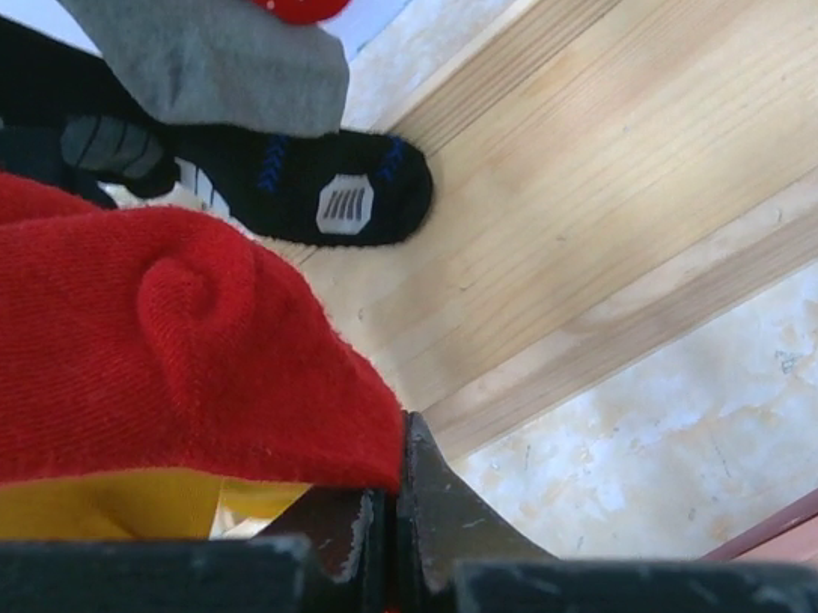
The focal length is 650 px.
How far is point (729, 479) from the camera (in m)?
0.314
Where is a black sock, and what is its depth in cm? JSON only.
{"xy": [303, 178], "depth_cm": 42.6}
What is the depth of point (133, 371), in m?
0.088
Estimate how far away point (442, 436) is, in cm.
37.5
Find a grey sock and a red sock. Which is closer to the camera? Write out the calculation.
Grey sock: pixel (196, 57), depth ≈ 33.5 cm
Red sock: pixel (48, 344), depth ≈ 8.3 cm
Comparison: 8.3 < 33.5
Closer to the camera: red sock
